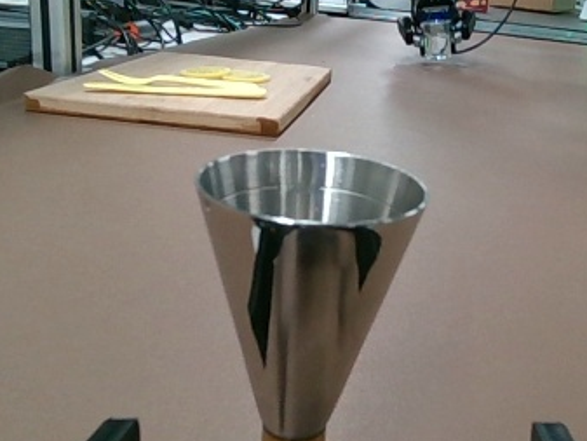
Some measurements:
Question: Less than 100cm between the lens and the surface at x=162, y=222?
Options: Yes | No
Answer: Yes

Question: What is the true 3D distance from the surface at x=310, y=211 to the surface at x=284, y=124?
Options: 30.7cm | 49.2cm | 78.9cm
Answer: 49.2cm

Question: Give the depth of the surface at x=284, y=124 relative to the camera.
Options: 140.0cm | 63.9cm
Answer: 63.9cm

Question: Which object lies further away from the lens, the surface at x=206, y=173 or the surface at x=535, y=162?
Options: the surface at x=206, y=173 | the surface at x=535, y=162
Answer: the surface at x=535, y=162

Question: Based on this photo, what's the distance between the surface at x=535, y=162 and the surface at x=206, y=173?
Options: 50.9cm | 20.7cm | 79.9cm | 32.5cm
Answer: 50.9cm

